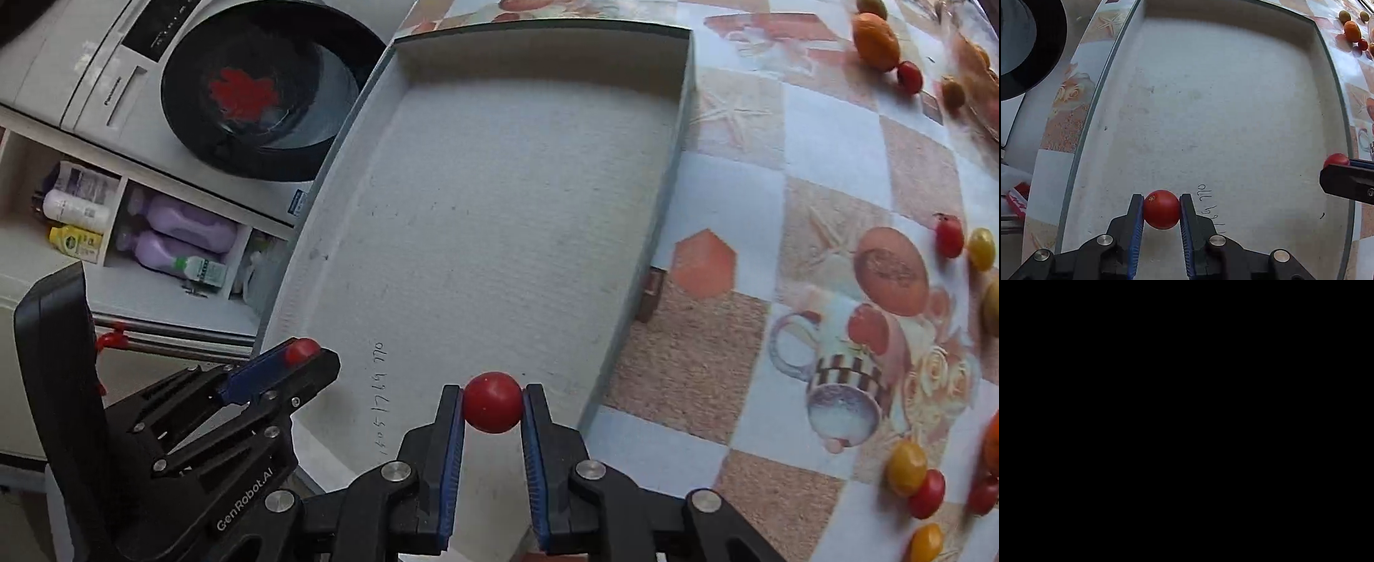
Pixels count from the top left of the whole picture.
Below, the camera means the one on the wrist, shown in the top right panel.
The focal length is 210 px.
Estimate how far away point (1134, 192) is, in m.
0.151
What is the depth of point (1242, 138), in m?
0.160
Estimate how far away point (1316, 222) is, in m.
0.136
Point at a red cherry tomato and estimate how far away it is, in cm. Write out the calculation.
Pixel: (1162, 209)
Opposite edges: (1161, 189), (1161, 229)
Size in pixels = 229 - 189 = 40 px
True size ≈ 2.2 cm
Depth = focal length · true size / size in pixels = 210 · 2.2 / 40 = 11.6 cm
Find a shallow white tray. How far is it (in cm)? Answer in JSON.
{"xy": [1228, 105], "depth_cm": 16.9}
